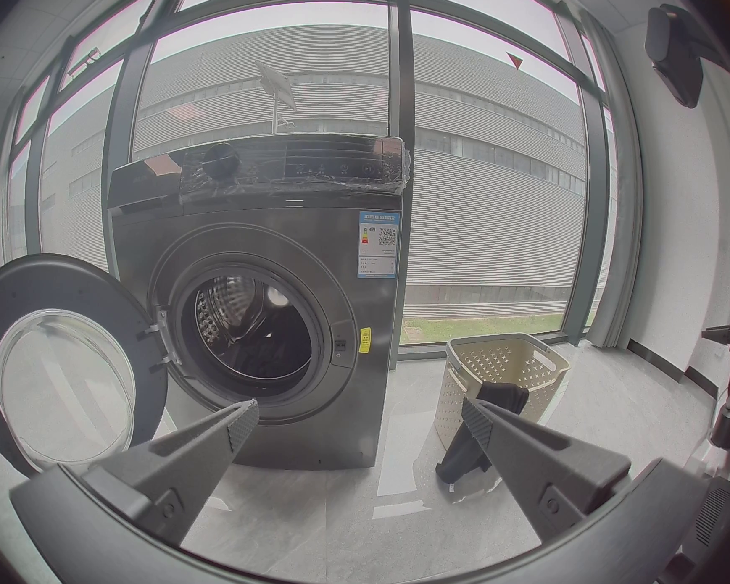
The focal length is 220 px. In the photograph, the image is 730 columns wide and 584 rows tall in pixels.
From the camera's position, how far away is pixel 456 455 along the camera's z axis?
18.79 inches

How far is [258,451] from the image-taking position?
0.482 metres

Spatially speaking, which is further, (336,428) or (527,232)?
(527,232)

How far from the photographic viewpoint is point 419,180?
93.1cm

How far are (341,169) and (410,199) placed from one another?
607mm

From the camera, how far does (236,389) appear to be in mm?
436

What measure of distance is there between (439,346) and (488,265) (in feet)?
1.734

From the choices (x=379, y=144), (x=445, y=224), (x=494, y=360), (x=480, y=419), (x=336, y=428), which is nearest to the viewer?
(x=480, y=419)

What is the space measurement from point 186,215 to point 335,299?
0.306 metres

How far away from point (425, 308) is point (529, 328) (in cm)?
86.8

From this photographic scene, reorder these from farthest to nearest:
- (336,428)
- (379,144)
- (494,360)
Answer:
(494,360) > (336,428) > (379,144)

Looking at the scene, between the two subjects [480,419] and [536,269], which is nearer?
[480,419]

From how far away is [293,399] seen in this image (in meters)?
0.440

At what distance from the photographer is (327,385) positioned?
0.438m

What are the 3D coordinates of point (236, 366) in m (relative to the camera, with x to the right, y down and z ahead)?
(-0.339, 0.198, 0.504)

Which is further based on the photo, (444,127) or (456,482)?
(444,127)

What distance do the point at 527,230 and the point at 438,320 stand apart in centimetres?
75.6

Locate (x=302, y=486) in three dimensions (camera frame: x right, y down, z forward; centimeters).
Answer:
(-17.5, 56.8, 48.4)

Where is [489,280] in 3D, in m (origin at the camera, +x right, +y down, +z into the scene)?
(0.701, -0.065, 1.135)

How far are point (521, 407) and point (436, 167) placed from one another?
100.4 cm

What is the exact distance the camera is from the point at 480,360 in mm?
722

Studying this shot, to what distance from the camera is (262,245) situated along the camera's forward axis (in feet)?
1.109

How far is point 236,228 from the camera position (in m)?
0.319
